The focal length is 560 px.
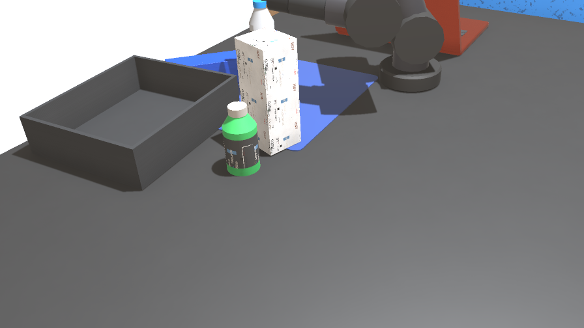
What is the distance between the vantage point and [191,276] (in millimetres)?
718

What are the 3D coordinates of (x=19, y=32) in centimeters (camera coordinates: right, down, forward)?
(-63.3, -30.6, 130.1)

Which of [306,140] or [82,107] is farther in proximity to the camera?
[82,107]

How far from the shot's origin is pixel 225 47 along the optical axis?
1364mm

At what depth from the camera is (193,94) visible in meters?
1.11

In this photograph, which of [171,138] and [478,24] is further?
[478,24]

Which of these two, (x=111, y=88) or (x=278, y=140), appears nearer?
(x=278, y=140)

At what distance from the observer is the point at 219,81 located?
106.0 cm

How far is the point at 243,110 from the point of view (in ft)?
2.80

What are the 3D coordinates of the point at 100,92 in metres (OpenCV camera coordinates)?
(-0.370, -0.138, 1.082)

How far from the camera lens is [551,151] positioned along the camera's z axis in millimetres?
922

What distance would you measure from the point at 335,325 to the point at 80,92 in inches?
26.54

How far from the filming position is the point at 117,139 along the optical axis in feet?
3.30

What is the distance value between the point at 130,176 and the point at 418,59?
0.59 m

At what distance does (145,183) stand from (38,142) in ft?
0.74

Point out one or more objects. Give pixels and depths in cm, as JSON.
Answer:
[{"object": "bottle", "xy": [240, 140], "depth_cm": 86.4}, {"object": "bin", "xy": [130, 118], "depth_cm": 107.3}, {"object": "box", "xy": [270, 86], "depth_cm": 88.0}]

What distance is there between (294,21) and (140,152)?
0.78m

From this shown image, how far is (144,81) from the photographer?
1.16 meters
